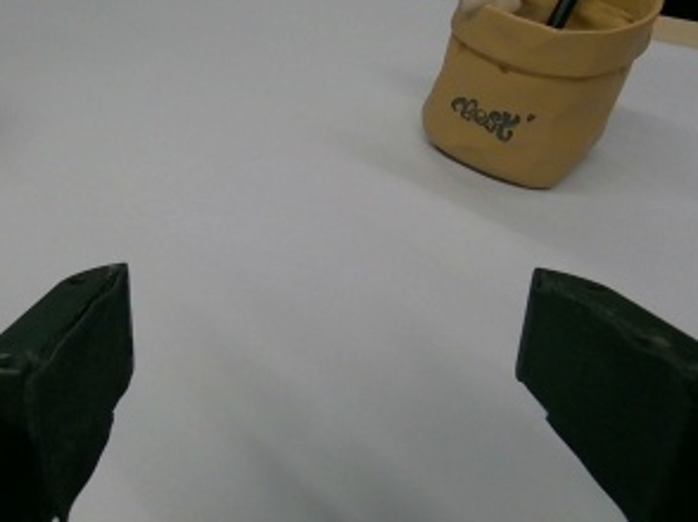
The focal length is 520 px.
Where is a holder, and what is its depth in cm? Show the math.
Pixel: (530, 81)
Endpoints: (451, 36), (616, 98)
Size in pixels = √((616 − 451)² + (98 − 36)²) = 176 px
Actual size ≈ 7.3 cm
Distance = focal length × actual size ÷ size in pixels = 520 × 7.3 ÷ 176 = 21.6 cm
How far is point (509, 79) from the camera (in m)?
0.216
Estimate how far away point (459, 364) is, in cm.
18.5
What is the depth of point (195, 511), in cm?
16.0
